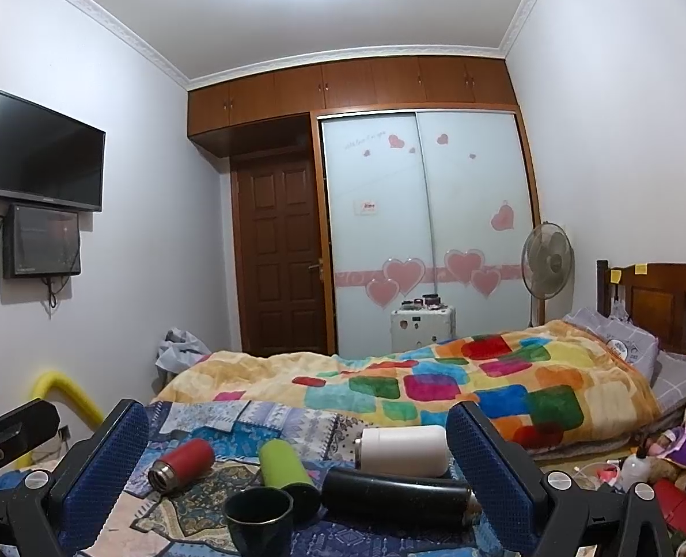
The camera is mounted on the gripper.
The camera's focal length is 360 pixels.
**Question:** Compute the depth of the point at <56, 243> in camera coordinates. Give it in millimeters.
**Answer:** 1140 millimeters

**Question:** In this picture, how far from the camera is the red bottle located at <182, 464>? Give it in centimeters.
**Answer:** 45.3 centimeters

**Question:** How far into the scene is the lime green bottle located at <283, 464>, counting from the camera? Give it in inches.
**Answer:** 17.5 inches

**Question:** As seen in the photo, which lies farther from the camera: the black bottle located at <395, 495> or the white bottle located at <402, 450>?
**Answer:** The white bottle

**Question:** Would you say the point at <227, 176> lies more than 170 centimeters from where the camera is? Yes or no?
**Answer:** Yes

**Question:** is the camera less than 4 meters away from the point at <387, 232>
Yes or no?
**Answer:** Yes

